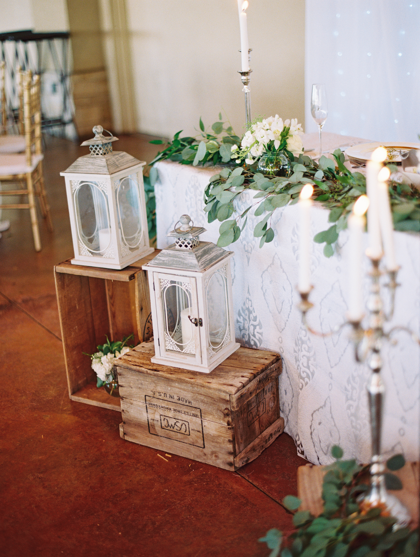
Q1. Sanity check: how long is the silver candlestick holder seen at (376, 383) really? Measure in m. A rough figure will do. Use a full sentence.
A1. The estimated length of the silver candlestick holder seen at (376, 383) is 0.6 m.

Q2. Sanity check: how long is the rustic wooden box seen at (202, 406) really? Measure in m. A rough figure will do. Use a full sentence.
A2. The estimated length of the rustic wooden box seen at (202, 406) is 0.5 m.

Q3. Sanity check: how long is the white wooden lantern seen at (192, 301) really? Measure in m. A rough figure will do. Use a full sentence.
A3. The estimated length of the white wooden lantern seen at (192, 301) is 0.5 m.

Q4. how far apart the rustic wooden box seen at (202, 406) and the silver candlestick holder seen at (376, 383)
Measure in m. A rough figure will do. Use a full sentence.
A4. distance from the rustic wooden box seen at (202, 406) to the silver candlestick holder seen at (376, 383) is roughly 0.7 m

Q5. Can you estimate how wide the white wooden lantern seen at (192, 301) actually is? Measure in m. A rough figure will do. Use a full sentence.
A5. From the image, the width of the white wooden lantern seen at (192, 301) is estimated at 0.2 m.

